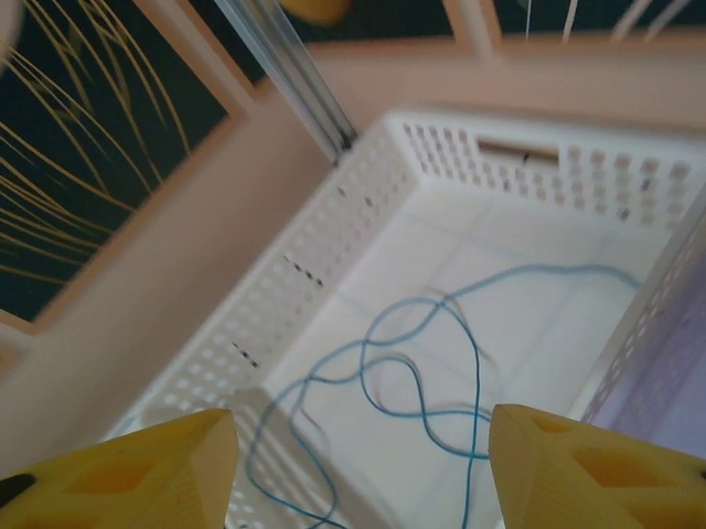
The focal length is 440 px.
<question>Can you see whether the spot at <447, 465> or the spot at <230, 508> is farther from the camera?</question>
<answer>The spot at <230, 508>.</answer>
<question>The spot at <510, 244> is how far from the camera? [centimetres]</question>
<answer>34.2 centimeters.</answer>
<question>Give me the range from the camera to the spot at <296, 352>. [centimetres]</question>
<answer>39.3 centimeters.</answer>
